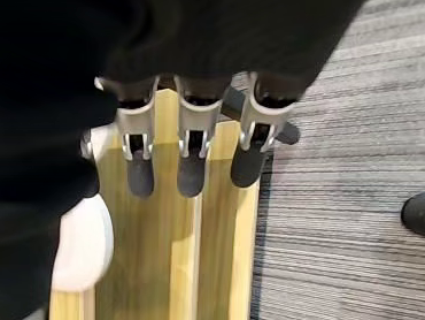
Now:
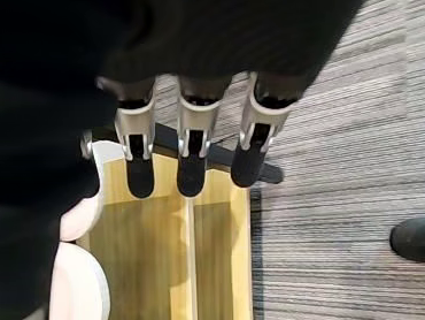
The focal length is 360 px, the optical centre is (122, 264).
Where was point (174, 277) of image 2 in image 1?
[177, 232]
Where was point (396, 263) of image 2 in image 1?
[405, 236]
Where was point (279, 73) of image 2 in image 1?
on the gripper
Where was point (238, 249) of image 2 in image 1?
[244, 210]
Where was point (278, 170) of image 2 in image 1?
[295, 130]
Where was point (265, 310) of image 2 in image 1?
[264, 276]
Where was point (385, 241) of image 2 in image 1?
[396, 213]
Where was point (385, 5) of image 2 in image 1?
out of view
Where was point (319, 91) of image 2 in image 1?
[350, 45]
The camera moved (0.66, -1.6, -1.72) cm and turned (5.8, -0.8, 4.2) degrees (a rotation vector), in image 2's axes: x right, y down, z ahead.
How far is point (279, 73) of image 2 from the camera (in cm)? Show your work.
In image 1: it moves with the camera, so can't triangulate
Depth by eye ≈ 6.2 cm
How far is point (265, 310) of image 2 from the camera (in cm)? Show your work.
In image 1: (264, 276)
Lens distortion: small
Corrected for the turn = (264, 276) rotated by (-5.8, 0.8, -4.2) degrees = (273, 302)
Parallax in x = 273 - 265 = 8 px, too small to triangulate
Depth by eye ≈ 67.5 cm
